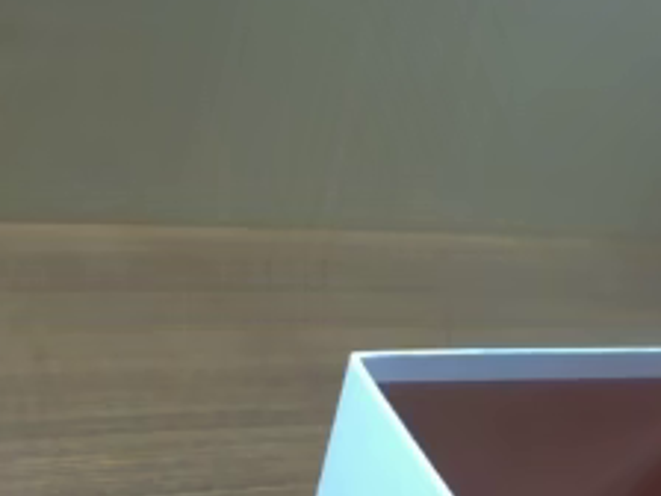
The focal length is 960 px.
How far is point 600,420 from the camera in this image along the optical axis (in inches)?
15.08

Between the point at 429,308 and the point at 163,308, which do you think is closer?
the point at 163,308

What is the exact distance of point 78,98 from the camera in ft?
1.874

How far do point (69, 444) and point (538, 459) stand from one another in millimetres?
190

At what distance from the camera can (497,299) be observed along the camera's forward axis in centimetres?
62.0

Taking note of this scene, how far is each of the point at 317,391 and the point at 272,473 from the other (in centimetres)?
7.6

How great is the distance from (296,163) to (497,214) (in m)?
0.160

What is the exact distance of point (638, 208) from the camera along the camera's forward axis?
75.7 centimetres

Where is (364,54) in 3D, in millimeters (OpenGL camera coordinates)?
(18, 120, -626)

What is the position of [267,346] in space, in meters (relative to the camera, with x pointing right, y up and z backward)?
(-0.035, -0.052, -0.507)

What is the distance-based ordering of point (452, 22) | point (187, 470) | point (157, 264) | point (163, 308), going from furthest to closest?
1. point (452, 22)
2. point (157, 264)
3. point (163, 308)
4. point (187, 470)

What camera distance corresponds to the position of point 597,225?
29.65 inches

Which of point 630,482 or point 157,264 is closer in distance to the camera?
point 630,482

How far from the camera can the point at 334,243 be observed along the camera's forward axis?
25.68 inches

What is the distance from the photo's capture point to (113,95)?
57.8cm

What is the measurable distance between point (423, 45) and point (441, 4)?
2.7cm

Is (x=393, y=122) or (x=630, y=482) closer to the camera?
(x=630, y=482)

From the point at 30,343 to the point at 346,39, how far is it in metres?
0.281

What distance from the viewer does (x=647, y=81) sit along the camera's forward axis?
0.709 m

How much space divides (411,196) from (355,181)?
1.75 inches

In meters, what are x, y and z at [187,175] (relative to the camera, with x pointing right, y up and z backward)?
(-0.094, 0.046, -0.618)

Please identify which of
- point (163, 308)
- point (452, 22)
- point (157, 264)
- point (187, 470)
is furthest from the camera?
point (452, 22)

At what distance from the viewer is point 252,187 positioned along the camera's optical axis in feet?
2.097
